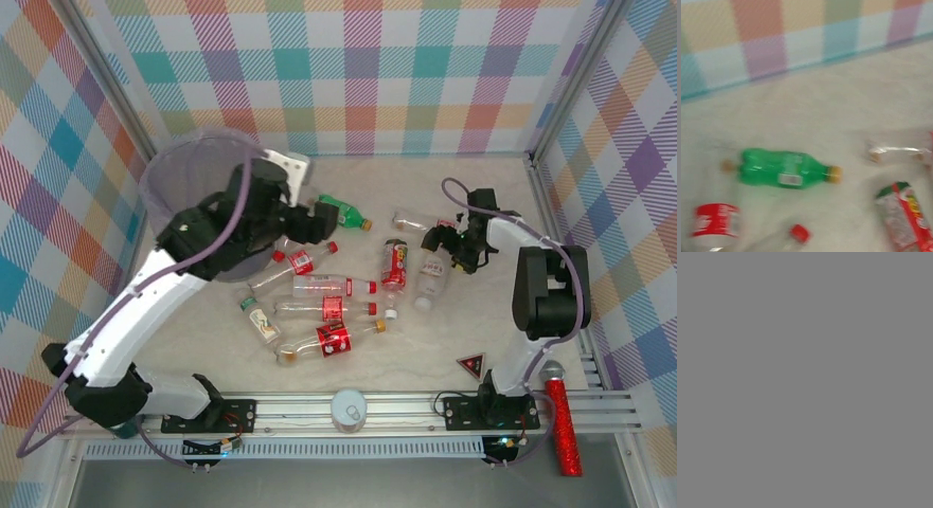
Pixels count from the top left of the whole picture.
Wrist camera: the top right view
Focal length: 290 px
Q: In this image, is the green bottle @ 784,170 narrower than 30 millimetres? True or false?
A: false
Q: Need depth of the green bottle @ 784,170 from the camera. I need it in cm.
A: 45.4 centimetres
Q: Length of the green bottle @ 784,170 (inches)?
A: 6.3 inches
